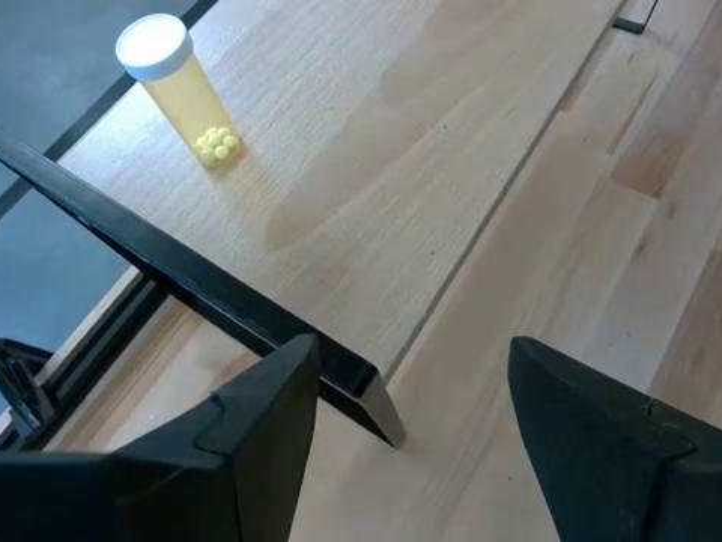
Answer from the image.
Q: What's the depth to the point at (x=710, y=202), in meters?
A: 0.341
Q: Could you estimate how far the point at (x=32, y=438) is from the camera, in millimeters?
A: 328
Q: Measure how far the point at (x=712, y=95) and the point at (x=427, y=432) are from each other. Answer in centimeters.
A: 34.9
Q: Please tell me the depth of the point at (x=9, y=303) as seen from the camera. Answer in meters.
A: 1.462
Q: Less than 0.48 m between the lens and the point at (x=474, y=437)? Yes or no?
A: yes
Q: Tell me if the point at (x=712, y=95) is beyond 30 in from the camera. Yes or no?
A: no
